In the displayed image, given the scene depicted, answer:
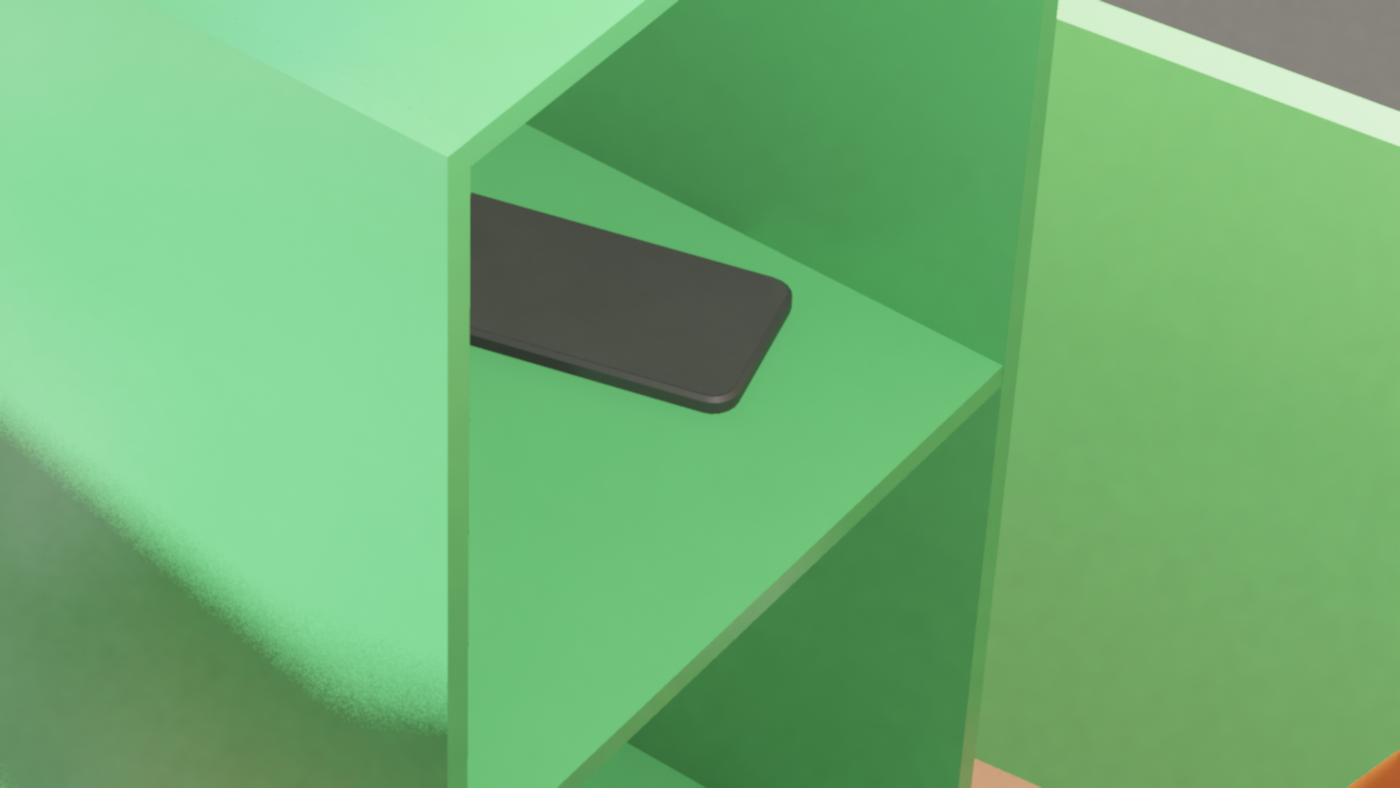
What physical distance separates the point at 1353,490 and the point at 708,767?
336mm

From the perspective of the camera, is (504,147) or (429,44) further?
(504,147)

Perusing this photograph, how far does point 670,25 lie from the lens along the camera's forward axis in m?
1.61

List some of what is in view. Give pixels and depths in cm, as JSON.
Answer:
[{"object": "phone", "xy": [618, 307], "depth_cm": 160.7}]

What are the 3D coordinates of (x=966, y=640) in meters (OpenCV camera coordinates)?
(0.096, 0.089, 1.697)

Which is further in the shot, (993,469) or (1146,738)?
(1146,738)

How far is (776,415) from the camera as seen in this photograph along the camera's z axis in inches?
62.28

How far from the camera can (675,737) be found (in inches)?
72.47

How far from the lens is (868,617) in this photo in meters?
1.73

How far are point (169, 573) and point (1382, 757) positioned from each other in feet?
2.69

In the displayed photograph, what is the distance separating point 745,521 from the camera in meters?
1.54

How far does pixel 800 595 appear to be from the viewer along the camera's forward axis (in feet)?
5.72

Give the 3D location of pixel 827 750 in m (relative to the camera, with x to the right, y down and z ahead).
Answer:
(0.048, 0.136, 1.785)

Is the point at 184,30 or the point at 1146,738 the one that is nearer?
the point at 184,30

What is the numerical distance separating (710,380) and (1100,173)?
1.405ft

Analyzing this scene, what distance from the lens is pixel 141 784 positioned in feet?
4.91

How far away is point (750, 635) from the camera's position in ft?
5.82

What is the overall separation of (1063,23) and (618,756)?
13.95 inches
